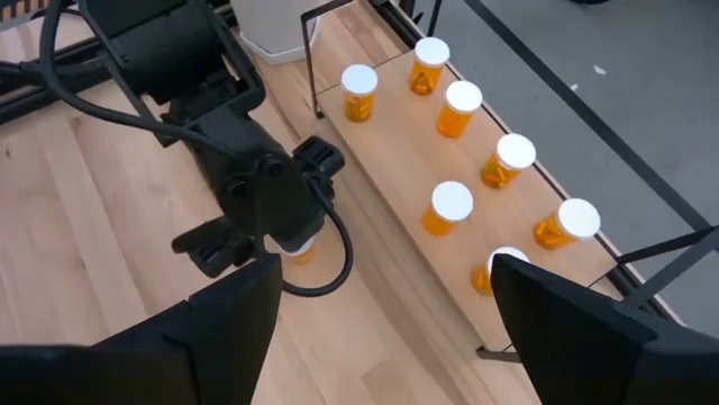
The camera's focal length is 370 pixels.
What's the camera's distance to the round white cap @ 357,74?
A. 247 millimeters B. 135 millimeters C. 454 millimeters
C. 454 millimeters
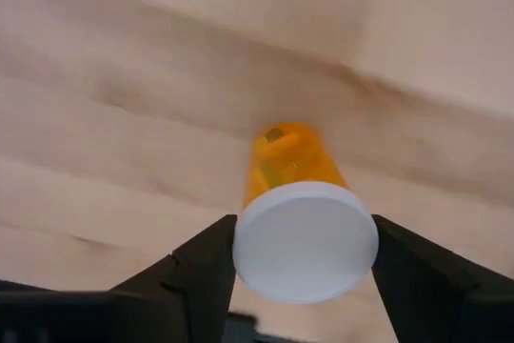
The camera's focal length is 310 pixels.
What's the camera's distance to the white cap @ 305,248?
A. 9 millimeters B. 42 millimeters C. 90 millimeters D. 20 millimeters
C. 90 millimeters
